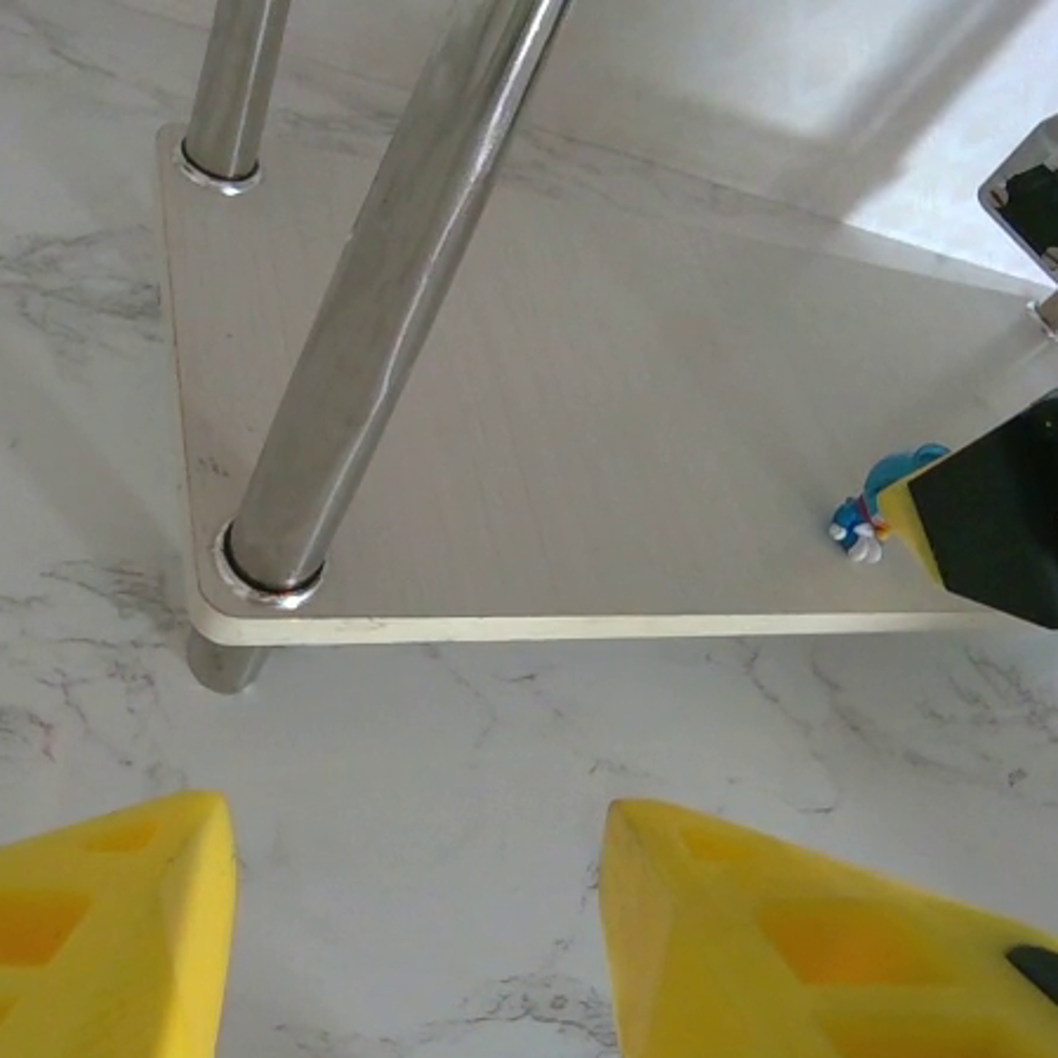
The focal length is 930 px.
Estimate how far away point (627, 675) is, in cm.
35.3
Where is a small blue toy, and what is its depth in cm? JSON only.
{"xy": [858, 531], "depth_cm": 33.0}
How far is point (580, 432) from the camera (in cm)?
31.6
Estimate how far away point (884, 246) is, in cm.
63.1
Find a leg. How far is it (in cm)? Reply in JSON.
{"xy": [220, 149], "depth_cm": 30.1}
